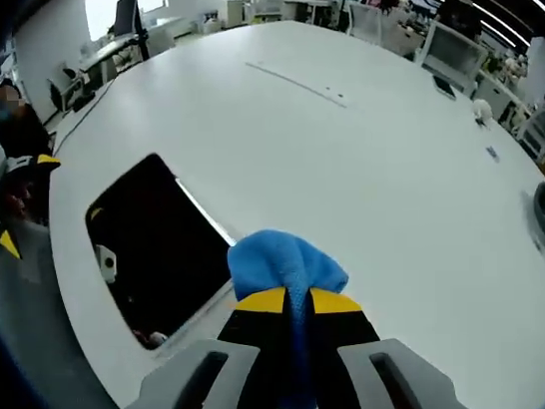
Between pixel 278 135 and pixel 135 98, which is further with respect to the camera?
pixel 135 98

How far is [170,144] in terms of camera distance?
0.299m

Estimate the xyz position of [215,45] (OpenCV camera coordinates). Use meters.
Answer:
(-0.216, -0.558, 0.572)

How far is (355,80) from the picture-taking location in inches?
16.32

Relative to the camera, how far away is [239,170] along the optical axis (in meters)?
0.269

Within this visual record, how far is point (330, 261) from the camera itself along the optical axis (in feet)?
0.401

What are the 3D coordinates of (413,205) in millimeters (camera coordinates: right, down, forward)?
(189, 4, 238)

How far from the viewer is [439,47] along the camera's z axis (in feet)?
2.648

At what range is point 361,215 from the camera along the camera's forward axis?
233mm

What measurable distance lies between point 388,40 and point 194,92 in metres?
2.212

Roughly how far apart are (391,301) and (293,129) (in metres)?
0.272

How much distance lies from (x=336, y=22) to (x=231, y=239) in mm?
4542

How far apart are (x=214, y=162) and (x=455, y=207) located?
36.9 cm

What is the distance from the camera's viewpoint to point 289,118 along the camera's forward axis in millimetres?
325

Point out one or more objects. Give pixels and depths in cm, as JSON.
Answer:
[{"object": "crumpled blue cleaning cloth", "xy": [283, 262], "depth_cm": 11.8}]

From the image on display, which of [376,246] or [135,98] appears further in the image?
[135,98]

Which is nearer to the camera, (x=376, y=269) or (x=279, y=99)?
(x=376, y=269)

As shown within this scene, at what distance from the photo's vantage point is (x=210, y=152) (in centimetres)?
28.7
